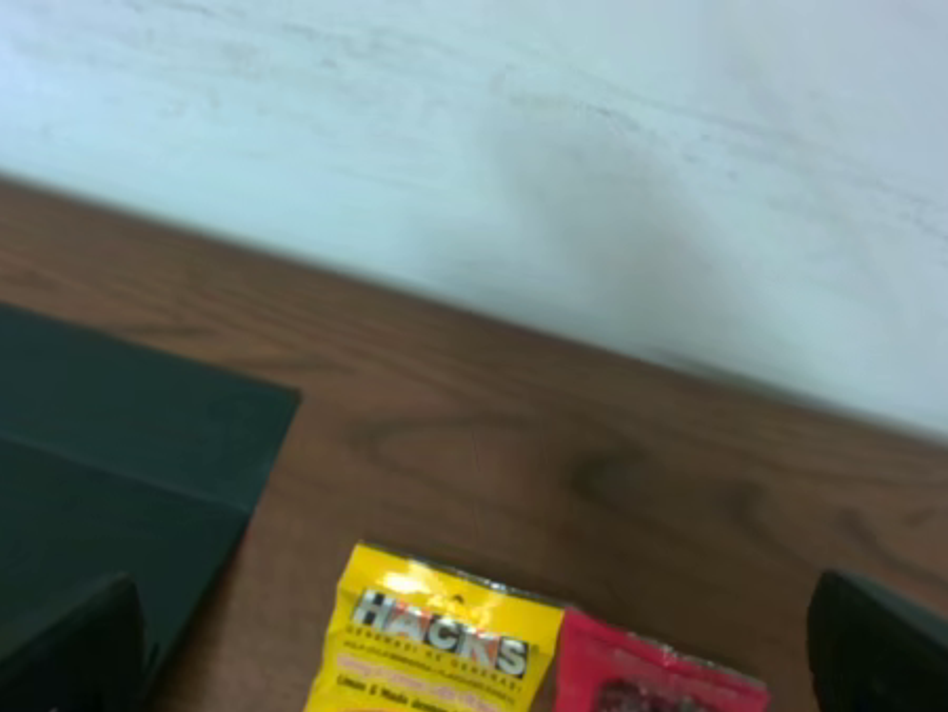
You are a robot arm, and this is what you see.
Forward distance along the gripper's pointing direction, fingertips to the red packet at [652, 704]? Close to 6.3 in.
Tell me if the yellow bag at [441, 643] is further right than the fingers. no
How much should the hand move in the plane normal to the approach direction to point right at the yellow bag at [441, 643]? Go 0.5 in to the left and 7.3 in down.
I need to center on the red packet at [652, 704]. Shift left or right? I'm going with right.
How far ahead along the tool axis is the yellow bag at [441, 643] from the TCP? Roughly 7.0 in ahead of the tips.
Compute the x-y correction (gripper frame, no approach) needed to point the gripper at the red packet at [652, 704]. The alignment correction needed for the red packet at [652, 704] in the end effector's frame is 3.5 in to the right and 8.2 in down.
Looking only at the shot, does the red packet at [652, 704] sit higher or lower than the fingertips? The red packet at [652, 704] is lower in the shot.
